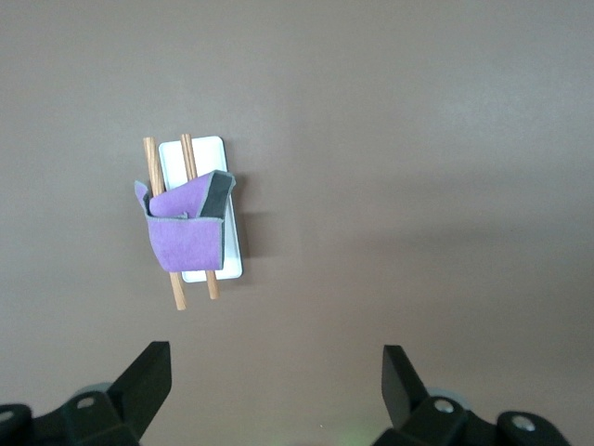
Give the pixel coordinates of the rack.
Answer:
(227, 251)

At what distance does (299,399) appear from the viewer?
67.1cm

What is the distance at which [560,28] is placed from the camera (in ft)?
1.760

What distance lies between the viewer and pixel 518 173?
0.578m

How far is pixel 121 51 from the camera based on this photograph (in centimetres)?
56.8

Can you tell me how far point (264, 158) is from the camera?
59.1cm

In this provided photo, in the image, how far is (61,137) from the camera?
0.598m

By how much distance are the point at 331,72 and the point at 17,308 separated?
70.0 centimetres

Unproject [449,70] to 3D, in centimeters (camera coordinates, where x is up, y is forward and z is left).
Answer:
(24.3, 55.4, -23.2)

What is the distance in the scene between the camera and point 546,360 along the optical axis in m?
0.636

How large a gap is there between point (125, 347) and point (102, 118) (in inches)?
16.20

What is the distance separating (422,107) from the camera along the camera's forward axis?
0.566 meters

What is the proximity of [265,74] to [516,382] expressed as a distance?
2.267 feet

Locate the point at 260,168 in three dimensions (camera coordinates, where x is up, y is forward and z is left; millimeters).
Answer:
(96, 595, 65)

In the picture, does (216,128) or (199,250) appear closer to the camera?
(199,250)

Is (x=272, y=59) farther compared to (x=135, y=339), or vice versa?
(x=135, y=339)

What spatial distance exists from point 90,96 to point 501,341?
816 mm

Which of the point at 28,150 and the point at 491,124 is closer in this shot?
the point at 491,124
